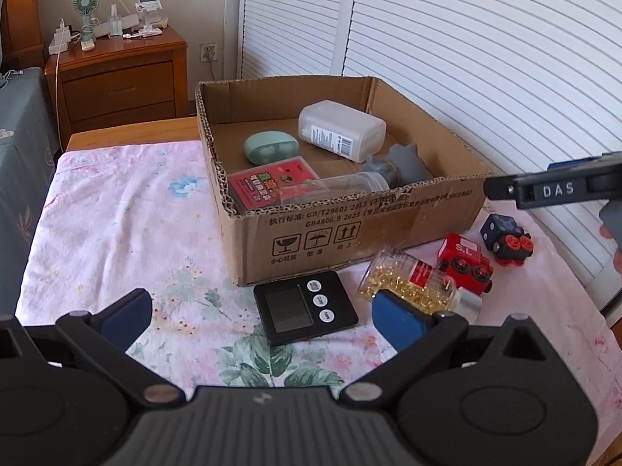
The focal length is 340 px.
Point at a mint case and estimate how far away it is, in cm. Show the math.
Pixel: (270, 147)
Edge pixels: (243, 152), (296, 140)
Apparent size = sqrt((296 - 243)**2 + (152 - 140)**2) = 54 px
True size ~ 5.9 cm
Distance = focal length * true size / apparent size = 340 * 5.9 / 54 = 37.1 cm
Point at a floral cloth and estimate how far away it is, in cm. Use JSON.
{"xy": [119, 215], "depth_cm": 31.5}
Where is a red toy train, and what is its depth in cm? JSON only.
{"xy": [465, 261], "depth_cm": 25.3}
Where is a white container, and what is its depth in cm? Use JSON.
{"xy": [340, 130], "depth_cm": 35.2}
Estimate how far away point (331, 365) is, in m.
0.22
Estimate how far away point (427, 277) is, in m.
0.22
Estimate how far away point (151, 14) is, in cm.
109.4
